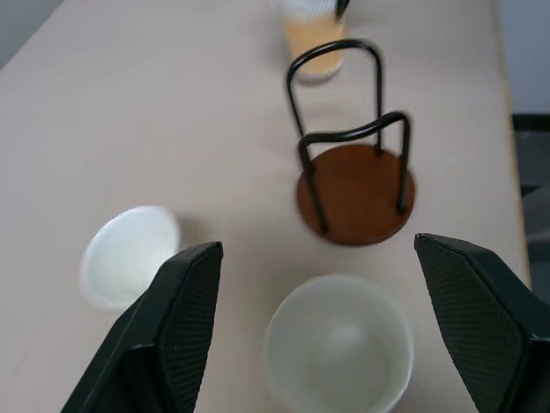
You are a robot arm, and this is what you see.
The point at (425,248) lies at roughly 10.0 centimeters from the camera.
From the point at (100,289) to the point at (483,364) it is 23.0 centimeters.
Measured in 3D, the distance from the point at (515,304) to the point at (425,248) is 3.7 centimeters.
From the lens, the point at (130,167) is about 37.5 centimeters away.
The point at (215,169) lies at roughly 34.3 centimeters from the camera.
Of the point at (100,289) and the point at (323,93), the more remote from the camera is the point at (323,93).
The estimated distance from the point at (215,169) to the point at (323,93) is 13.5 centimeters.
